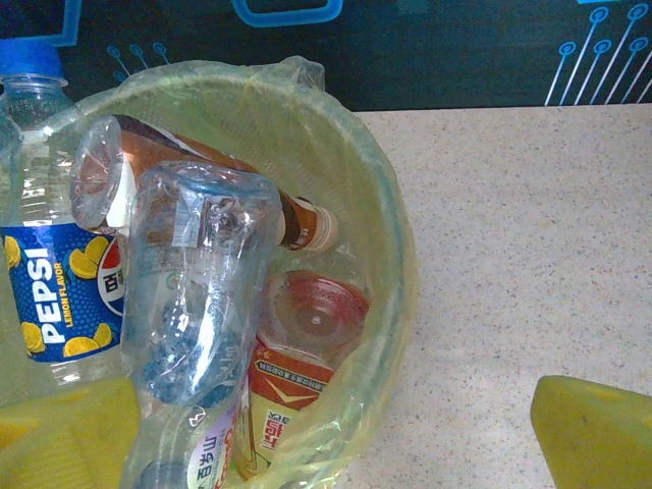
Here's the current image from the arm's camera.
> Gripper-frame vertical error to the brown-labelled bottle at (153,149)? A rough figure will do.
Up by 3 cm.
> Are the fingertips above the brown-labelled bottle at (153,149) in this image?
No.
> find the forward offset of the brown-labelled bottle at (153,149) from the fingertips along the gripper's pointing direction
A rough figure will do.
10 cm.
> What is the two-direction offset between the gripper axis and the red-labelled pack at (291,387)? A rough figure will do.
Left by 2 cm and down by 7 cm.
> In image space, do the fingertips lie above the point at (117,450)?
Yes.
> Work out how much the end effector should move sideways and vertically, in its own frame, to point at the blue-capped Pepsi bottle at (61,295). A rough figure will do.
Left by 15 cm and down by 5 cm.
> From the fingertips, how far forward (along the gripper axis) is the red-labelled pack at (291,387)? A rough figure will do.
7 cm.
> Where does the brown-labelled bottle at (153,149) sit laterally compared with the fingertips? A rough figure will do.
Left by 8 cm.
